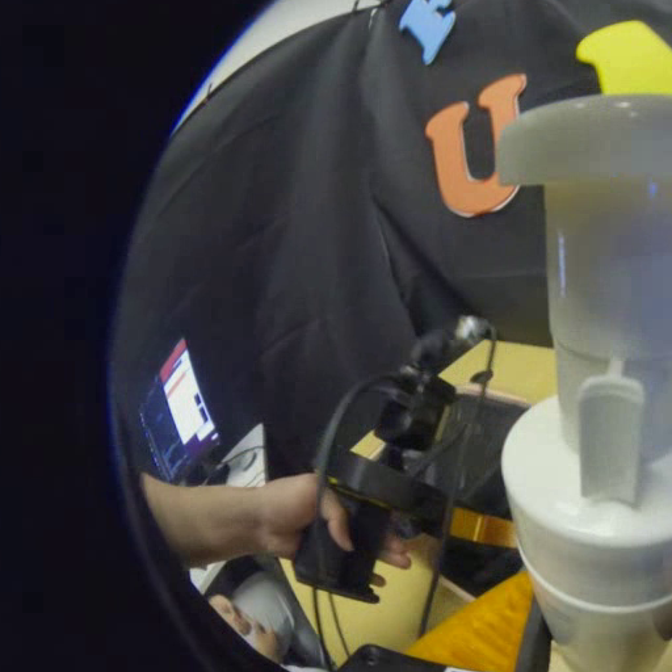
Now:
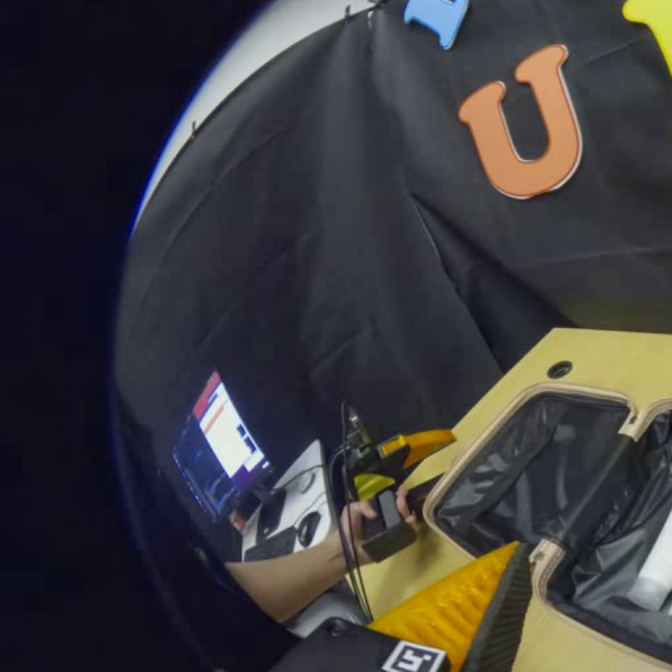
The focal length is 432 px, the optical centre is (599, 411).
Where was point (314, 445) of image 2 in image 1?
[258, 426]
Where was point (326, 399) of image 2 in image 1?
[272, 383]
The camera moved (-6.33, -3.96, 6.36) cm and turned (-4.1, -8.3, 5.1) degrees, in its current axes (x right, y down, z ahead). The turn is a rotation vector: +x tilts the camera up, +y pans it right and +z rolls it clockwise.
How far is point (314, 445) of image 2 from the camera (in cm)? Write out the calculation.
Same point in image 1: (258, 426)
Lens distortion: too large to triangulate
Depth: about 102.6 cm
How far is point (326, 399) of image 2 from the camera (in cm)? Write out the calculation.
Same point in image 1: (272, 383)
Lens distortion: too large to triangulate
Depth: about 105.1 cm
